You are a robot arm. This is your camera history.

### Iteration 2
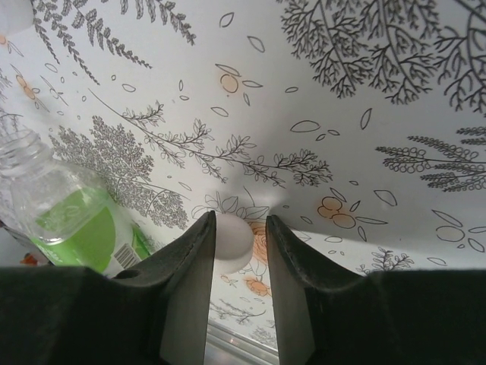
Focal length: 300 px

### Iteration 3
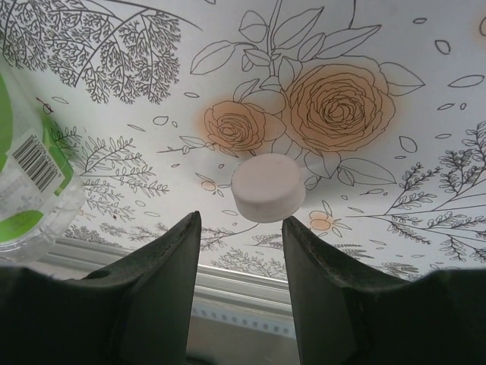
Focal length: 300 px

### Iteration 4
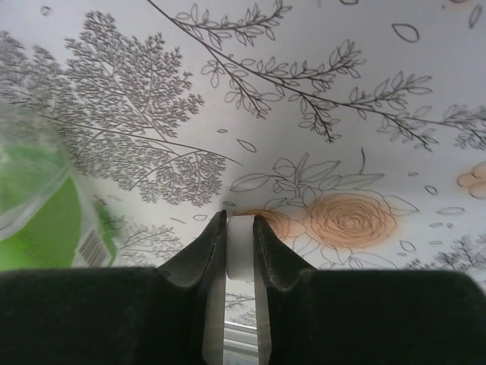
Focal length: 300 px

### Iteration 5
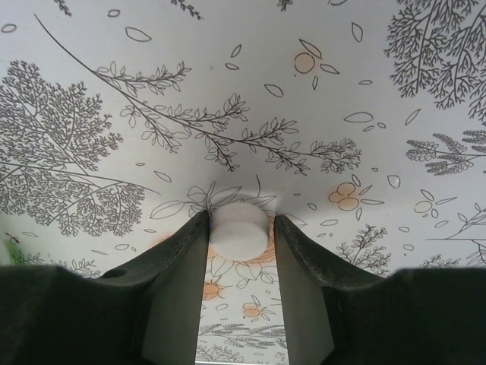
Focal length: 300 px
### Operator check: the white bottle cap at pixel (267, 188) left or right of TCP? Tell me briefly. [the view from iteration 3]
Easy: right.

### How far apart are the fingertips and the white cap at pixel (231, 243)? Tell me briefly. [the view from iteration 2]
Looks like 1.3 centimeters.

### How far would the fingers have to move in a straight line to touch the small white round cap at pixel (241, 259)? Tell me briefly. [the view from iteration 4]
The fingertips are 2.0 centimeters from the small white round cap at pixel (241, 259).

